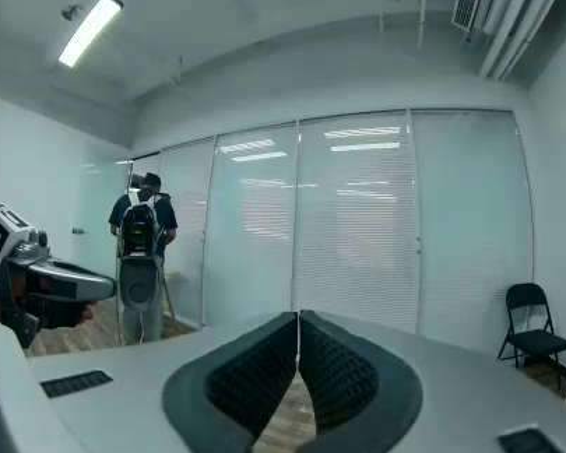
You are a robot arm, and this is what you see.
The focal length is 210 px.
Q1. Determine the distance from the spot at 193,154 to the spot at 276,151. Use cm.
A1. 122.4 cm

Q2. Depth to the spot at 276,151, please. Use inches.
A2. 83.7 in

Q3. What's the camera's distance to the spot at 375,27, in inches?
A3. 66.4 in

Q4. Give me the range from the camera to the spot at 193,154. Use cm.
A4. 260.6 cm

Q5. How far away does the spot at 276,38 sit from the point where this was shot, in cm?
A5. 218.8 cm

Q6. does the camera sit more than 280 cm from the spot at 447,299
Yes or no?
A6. no

